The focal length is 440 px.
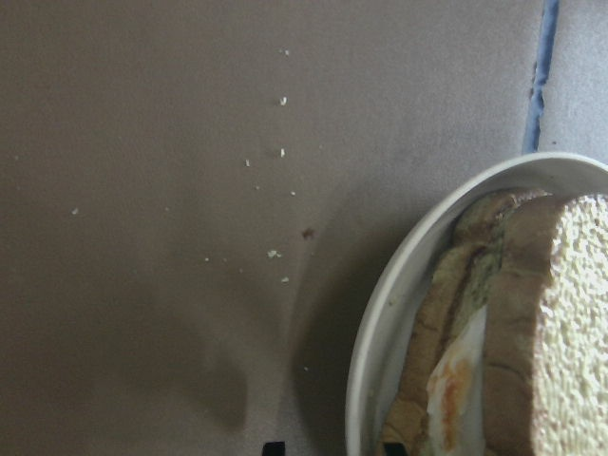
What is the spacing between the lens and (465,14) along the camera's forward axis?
19.4 cm

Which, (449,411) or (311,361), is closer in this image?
(449,411)

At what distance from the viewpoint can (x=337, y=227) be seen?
0.17m

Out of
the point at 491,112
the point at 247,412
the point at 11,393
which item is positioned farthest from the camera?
the point at 491,112

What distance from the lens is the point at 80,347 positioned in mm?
140

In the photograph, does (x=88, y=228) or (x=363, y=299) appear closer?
(x=88, y=228)

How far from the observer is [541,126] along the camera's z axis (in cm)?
21.6

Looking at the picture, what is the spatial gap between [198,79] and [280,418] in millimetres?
127

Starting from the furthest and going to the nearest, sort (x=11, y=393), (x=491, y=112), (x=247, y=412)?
(x=491, y=112)
(x=247, y=412)
(x=11, y=393)

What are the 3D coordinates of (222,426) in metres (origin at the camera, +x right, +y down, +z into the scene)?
(-0.029, 0.071, 0.160)

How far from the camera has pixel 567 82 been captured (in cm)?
22.2

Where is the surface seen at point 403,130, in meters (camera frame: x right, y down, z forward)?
(0.041, -0.042, 0.184)

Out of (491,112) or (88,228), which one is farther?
(491,112)

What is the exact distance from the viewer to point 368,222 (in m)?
0.18

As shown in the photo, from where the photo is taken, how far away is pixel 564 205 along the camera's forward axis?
0.503ft

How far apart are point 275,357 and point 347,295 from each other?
3.7 centimetres

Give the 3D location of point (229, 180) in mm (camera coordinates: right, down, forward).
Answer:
(-27, -18, 157)

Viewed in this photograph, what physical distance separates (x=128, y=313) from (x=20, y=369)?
3.4cm

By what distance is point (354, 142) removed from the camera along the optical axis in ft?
0.58

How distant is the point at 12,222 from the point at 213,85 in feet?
0.25

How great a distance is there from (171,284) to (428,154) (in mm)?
118

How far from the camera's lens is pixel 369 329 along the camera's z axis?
0.526 feet

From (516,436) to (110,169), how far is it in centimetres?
15.1
